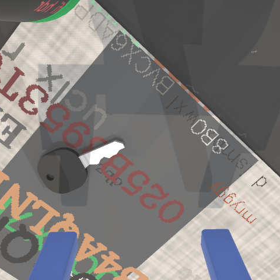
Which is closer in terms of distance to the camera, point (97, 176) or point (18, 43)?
point (18, 43)

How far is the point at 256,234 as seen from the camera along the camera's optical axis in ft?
0.569

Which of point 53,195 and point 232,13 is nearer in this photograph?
point 232,13

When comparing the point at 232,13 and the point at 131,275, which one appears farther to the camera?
the point at 131,275

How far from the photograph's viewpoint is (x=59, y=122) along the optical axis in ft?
0.504

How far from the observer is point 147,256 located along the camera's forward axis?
0.180m

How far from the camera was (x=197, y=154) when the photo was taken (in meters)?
0.158

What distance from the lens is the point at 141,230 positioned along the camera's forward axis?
17.4cm

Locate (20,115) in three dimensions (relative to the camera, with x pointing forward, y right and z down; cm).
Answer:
(15.3, -5.9, -1.2)

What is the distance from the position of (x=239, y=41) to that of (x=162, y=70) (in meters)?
0.038

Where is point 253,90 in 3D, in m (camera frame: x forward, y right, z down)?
(0.148, 0.055, -0.024)

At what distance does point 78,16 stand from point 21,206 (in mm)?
104

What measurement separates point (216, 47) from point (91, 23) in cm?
5.8

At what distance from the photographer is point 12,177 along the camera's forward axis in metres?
0.165

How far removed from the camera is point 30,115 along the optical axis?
0.502ft

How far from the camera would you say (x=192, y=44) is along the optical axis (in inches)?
5.56

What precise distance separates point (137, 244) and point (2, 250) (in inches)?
3.08
